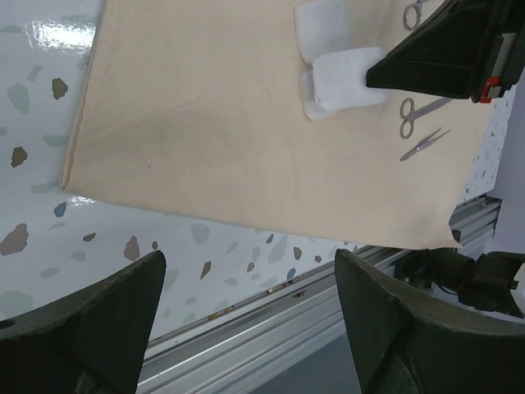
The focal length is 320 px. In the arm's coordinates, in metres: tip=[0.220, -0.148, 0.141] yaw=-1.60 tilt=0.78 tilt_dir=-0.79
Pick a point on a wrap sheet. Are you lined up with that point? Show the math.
Wrap sheet: pixel (192, 126)
Where the gripper would land if it went straight down: (161, 189)
Gap right in the picture: about 0.028 m
Gap up in the picture: about 0.047 m
Picture right, in the arm's axes = (cos(yaw), sin(yaw)) = (cos(-1.60), sin(-1.60)) = (-0.029, -1.000)
Picture up, in the arm's axes = (-sin(yaw), cos(yaw)) = (1.000, -0.029)
Move = gap right * picture right + gap up * picture up = 0.028 * (-0.029, -1.000) + 0.047 * (1.000, -0.029) = (0.046, -0.029) m
Target = tip + move = (0.220, -0.148) + (0.046, -0.029) = (0.266, -0.177) m
Length of the move = sqrt(0.046^2 + (-0.029)^2) = 0.054 m
Lined up (within 0.02 m)? 0.054 >= 0.02, so no
